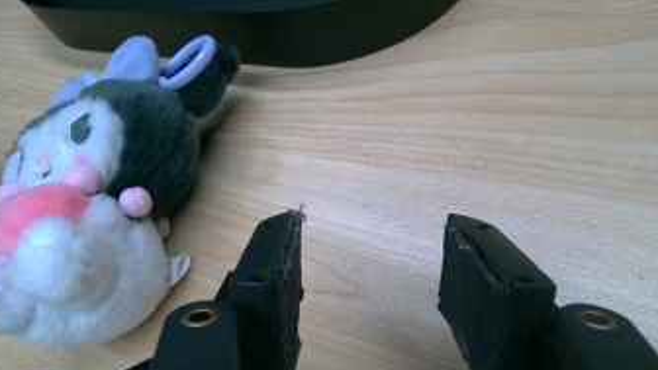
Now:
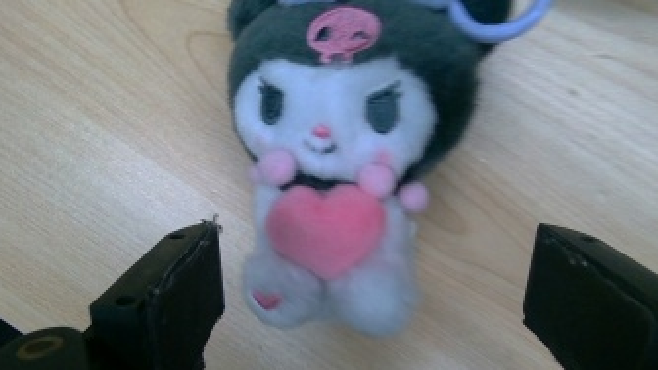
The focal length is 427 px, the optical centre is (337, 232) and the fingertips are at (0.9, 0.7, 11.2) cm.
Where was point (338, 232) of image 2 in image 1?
[25, 208]
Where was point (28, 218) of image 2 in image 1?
out of view
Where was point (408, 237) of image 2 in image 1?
[123, 230]
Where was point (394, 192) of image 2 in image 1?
[108, 192]
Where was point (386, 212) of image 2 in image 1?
[90, 202]
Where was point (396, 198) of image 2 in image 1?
[108, 197]
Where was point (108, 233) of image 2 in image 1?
out of view
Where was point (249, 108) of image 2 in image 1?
[10, 171]
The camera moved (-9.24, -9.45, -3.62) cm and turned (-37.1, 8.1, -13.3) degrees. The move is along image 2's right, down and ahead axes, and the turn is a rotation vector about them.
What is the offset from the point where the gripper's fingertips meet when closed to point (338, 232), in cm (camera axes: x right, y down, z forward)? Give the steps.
Match in image 1: (25, 208)
Lens distortion: small
Corrected for the turn = (25, 208) rotated by (37.1, -8.1, 13.3) degrees = (-188, -314)
Parallax in y = -314 − 232 = -546 px
Pixels from centre = -314 − 232 = -546 px
Depth = (focal length × move down − pixels from centre × move ahead) / parallax = (427 × (-9.45) − (-546) × (-3.62)) / (-546) = (-4035.15 − 1976.52) / (-546) = -6011.67 / (-546) = 11.0 cm
Right of the camera = (x − centre x) × depth / focal length = (338 − 337) × 11.0 / 427 = 0.0 cm
Down from the camera = (y − centre y) × depth / focal length = (232 − 232) × 11.0 / 427 = 0.0 cm
From the fingertips = (right, down, depth) − fingertips = (0.0, 0.0, 11.0) − (0.9, 0.7, 11.2) = (-0.9, -0.7, -0.2) cm
Would closing now pinch that exact spot? yes
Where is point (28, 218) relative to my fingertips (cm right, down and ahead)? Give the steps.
Match in image 1: out of view, so can't triangulate
Depth ≈ 17.2 cm
Right of the camera ≈ -12.6 cm
Down from the camera ≈ -0.6 cm
From the fingertips = (right, down, depth) − fingertips = (-12.6, -0.6, 17.2) − (0.9, 0.7, 11.2) = (-13.5, -1.3, 6.0) cm
Would closing now pinch that exact spot? no
